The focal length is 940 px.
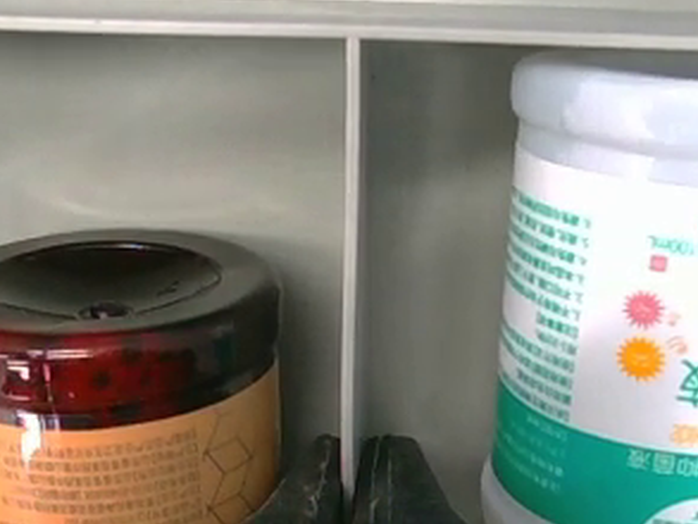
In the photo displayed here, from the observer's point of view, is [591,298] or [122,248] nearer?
[591,298]

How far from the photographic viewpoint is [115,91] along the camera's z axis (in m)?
0.138

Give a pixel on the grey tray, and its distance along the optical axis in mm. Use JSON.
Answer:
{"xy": [98, 125], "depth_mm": 140}

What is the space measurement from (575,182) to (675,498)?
1.67 inches

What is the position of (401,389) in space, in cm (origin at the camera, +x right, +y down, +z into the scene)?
(0.9, 2.1, 15.1)

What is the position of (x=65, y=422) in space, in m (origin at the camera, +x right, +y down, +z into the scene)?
(-0.034, 0.020, 0.115)

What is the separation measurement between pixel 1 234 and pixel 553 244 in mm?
84

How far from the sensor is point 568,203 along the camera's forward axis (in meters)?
0.108

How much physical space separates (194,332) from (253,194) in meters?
0.030

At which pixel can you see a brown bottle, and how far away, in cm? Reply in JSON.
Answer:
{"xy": [98, 398], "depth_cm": 11.4}

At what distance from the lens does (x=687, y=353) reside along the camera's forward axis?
107mm

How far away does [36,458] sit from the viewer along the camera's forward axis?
116mm

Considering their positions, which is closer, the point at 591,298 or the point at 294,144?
the point at 591,298

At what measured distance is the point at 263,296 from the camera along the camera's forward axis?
127 millimetres

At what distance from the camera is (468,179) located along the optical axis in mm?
139

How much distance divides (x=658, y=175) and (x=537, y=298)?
2.1cm

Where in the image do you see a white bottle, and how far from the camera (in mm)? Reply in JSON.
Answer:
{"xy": [682, 339], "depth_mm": 107}

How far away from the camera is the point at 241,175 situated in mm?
141

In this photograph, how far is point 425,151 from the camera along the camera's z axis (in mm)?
137

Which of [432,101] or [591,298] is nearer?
[591,298]
